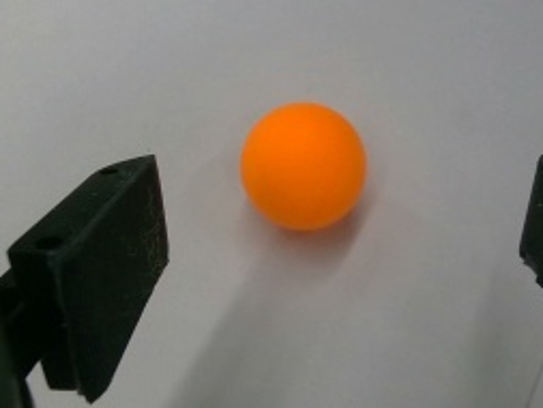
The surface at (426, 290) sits 0.151 meters from the camera.
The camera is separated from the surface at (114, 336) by 0.084 meters.
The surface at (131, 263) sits 0.091 meters from the camera.
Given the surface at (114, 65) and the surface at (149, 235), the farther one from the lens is the surface at (114, 65).
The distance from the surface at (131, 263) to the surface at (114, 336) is 0.014 meters.
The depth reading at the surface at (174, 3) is 0.212 meters.
